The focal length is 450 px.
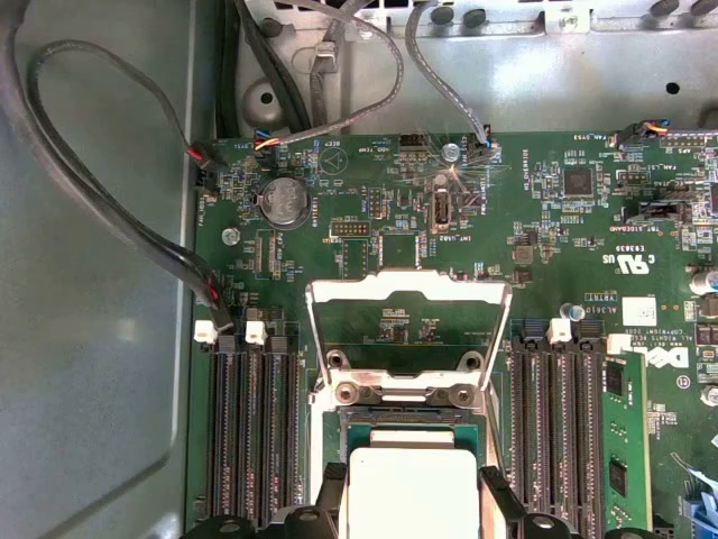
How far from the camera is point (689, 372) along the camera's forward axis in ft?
0.572

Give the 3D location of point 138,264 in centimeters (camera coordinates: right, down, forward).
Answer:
(-7.8, -0.3, 15.7)

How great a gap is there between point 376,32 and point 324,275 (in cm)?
9.8

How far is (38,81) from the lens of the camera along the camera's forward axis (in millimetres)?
110

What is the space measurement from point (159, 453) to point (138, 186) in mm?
100

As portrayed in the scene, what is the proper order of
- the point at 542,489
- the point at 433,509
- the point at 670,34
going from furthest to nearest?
the point at 670,34, the point at 542,489, the point at 433,509

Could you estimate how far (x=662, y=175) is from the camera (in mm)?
181

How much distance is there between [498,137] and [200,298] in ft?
0.446

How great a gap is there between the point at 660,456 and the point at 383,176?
157mm

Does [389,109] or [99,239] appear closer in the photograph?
[99,239]

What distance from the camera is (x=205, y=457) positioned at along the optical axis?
0.185m

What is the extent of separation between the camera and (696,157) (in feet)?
0.593

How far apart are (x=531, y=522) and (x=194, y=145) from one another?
16.4 centimetres

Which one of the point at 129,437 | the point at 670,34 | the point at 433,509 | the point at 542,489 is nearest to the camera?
the point at 433,509

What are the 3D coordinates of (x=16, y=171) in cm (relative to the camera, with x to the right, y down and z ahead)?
(-8.2, -2.4, 10.5)

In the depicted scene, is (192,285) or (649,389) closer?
(192,285)

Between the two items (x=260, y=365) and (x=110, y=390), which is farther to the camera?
(x=260, y=365)

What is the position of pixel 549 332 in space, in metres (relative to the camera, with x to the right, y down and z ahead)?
(0.071, 0.022, 0.165)

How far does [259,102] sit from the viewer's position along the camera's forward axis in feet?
0.701

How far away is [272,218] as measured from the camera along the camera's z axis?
18.7 centimetres

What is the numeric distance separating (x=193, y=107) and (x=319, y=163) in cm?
6.1

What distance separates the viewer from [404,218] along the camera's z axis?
0.617 feet

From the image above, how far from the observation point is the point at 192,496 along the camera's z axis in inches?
7.27
